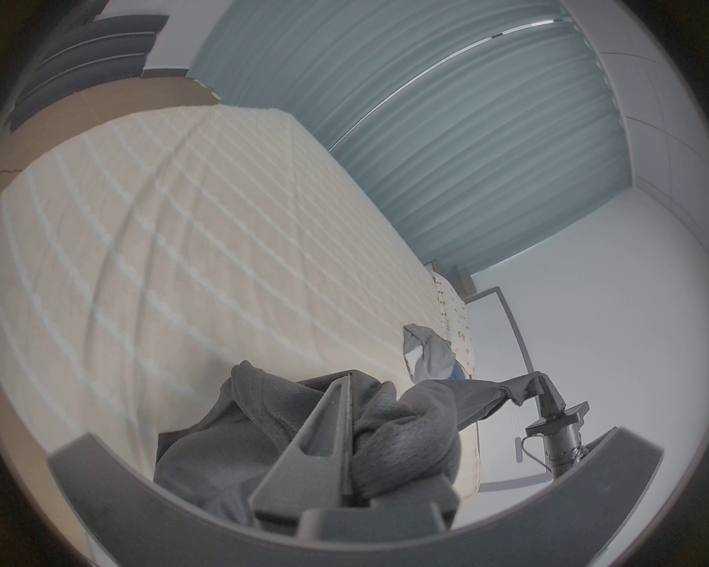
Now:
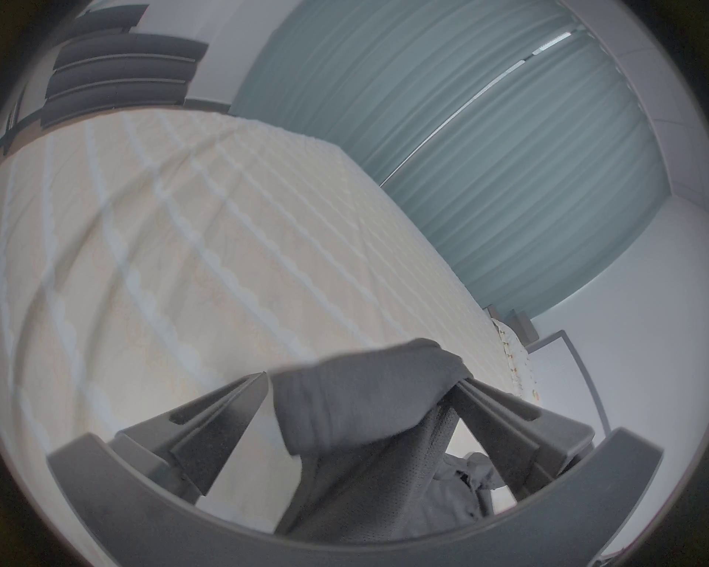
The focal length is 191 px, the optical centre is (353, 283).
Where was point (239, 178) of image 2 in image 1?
[206, 170]
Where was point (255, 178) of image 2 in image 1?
[216, 167]
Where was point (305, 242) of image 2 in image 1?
[251, 211]
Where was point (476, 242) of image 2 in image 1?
[420, 203]
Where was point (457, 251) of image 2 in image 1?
[402, 210]
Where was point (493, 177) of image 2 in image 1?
[439, 145]
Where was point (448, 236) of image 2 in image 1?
[394, 196]
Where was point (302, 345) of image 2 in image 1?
[249, 269]
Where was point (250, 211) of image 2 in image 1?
[216, 194]
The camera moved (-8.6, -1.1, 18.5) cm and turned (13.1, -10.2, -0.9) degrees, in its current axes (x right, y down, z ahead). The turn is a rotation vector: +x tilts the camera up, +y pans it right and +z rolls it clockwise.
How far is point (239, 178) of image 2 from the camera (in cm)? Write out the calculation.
Match in image 1: (206, 170)
Lens distortion: too large to triangulate
Depth by eye ≈ 25.5 cm
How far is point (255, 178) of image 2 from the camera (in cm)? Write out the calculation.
Match in image 1: (216, 167)
Lens distortion: too large to triangulate
Depth by eye ≈ 28.2 cm
